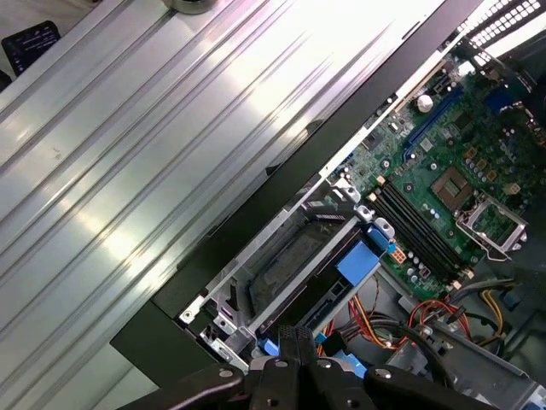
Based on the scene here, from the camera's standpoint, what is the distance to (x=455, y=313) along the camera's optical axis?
353 millimetres

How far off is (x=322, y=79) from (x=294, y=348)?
1.117 ft

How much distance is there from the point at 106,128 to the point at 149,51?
9.7cm

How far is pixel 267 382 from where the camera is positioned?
95mm

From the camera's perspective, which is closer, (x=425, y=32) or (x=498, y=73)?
(x=425, y=32)

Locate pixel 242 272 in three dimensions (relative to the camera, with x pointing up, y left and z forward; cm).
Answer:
(-7.0, 3.4, 37.4)

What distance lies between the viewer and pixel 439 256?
38.6 cm

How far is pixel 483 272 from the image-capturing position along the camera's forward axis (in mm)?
406

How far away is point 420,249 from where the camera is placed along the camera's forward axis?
381 millimetres

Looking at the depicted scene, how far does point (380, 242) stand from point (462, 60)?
303mm

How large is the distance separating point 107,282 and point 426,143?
0.39 m

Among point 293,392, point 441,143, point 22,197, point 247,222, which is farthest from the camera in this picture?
point 441,143

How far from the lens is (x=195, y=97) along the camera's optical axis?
37.6 centimetres

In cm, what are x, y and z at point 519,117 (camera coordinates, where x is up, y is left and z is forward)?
(11.0, -29.3, 39.7)

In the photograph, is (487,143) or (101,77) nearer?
(101,77)

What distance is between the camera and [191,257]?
0.20 metres

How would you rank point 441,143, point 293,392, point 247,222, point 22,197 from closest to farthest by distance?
point 293,392 < point 247,222 < point 22,197 < point 441,143

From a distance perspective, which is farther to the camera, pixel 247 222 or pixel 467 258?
pixel 467 258

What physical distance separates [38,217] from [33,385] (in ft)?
0.59

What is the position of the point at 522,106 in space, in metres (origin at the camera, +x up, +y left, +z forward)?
(0.118, -0.286, 0.382)

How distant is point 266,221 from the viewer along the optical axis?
0.689 feet

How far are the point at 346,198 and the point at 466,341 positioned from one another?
0.20 metres

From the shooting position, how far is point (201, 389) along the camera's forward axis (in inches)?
3.60
